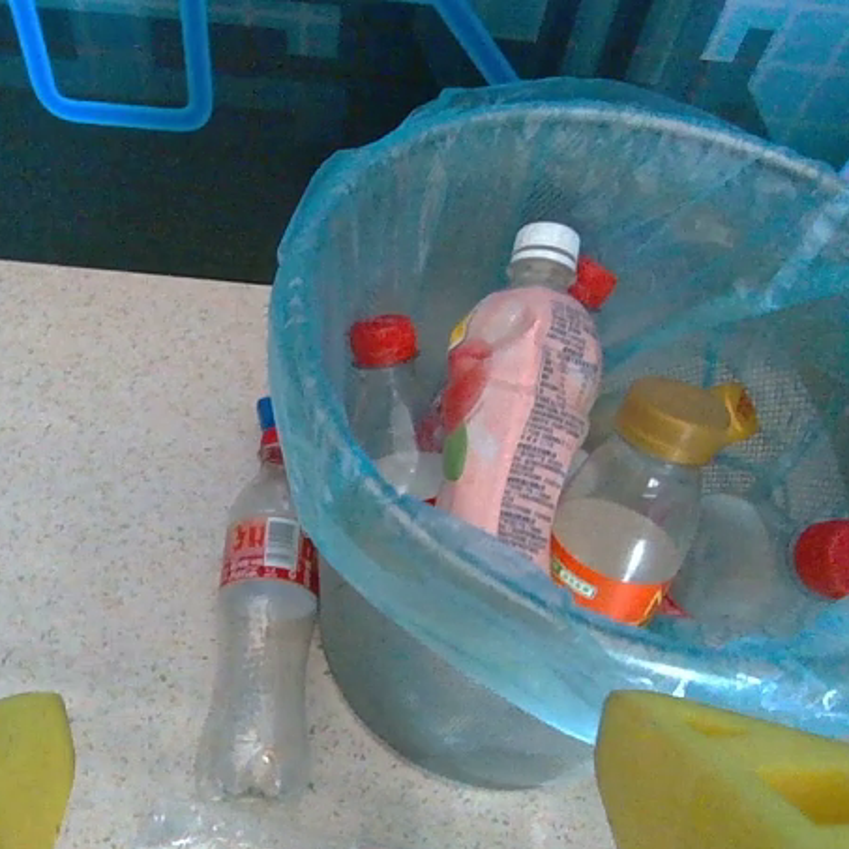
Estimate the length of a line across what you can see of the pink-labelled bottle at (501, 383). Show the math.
True span ≈ 6.0 cm
Edge pixels: (450, 370), (588, 406)
Apparent span = √((588 − 450)² + (406 − 370)²) = 143 px
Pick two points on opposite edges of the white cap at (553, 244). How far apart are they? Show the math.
True span ≈ 2.9 cm
Edge pixels: (515, 239), (578, 248)
Apparent span = √((578 − 515)² + (248 − 239)²) = 64 px
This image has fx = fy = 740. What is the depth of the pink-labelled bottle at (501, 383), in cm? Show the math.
Depth = focal length × true span ÷ apparent span = 740 × 6.0 ÷ 143 = 31.0 cm
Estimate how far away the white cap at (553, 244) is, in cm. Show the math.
Depth = focal length × true span ÷ apparent span = 740 × 2.9 ÷ 64 = 33.5 cm
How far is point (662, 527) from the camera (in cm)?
29.8
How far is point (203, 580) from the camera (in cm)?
49.5
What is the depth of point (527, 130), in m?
0.323
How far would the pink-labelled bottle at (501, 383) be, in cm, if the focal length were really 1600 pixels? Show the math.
Depth = focal length × true span ÷ apparent span = 1600 × 6.0 ÷ 143 = 67.1 cm
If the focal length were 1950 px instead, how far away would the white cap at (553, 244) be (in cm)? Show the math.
Depth = focal length × true span ÷ apparent span = 1950 × 2.9 ÷ 64 = 88.4 cm
